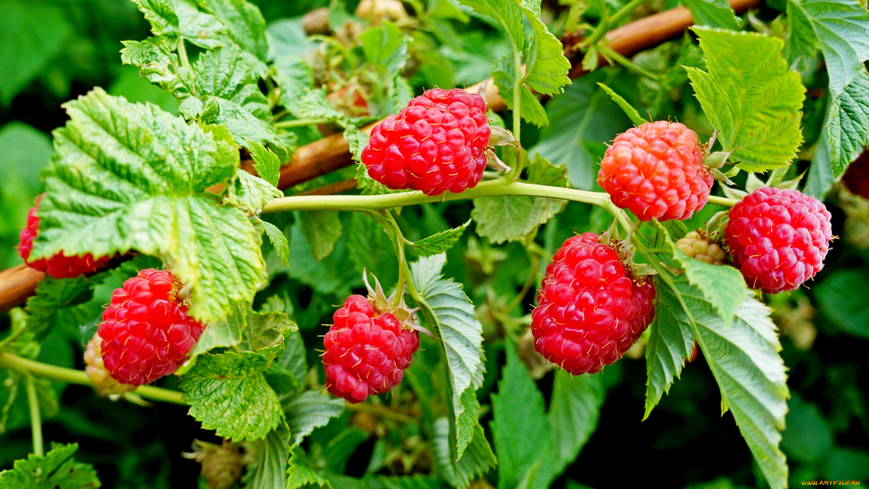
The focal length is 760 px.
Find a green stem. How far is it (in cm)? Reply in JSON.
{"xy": [35, 417], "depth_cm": 16.6}
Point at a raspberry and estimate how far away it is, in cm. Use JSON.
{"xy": [590, 307], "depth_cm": 12.4}
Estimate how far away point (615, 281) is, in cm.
12.4
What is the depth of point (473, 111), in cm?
12.2
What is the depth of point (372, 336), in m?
0.132
